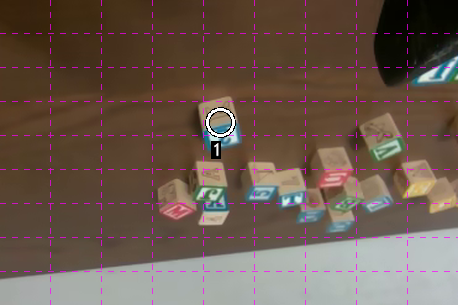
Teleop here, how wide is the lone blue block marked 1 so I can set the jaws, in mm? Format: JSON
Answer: {"result_mm": 30}
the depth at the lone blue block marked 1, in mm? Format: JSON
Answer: {"result_mm": 325}
